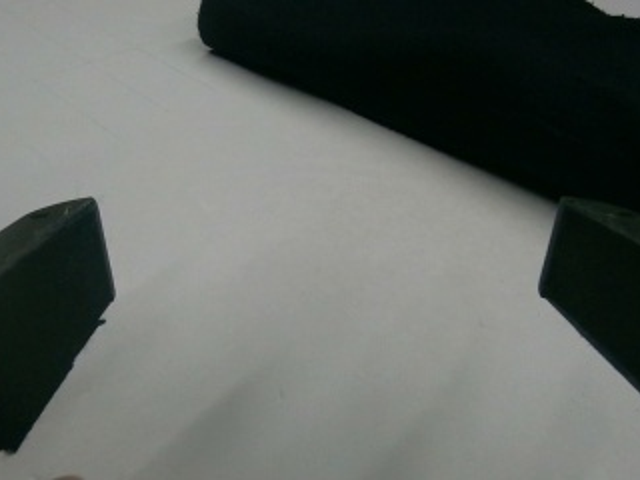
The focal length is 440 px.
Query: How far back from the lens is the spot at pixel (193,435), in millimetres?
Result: about 111 millimetres
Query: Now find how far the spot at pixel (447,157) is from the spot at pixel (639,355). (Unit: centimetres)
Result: about 15.4 centimetres
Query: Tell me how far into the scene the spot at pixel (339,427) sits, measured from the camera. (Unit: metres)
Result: about 0.118 metres
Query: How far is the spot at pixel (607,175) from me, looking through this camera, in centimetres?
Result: about 18.1 centimetres
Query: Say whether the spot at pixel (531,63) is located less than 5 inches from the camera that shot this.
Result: no
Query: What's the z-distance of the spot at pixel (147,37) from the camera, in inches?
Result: about 10.5 inches
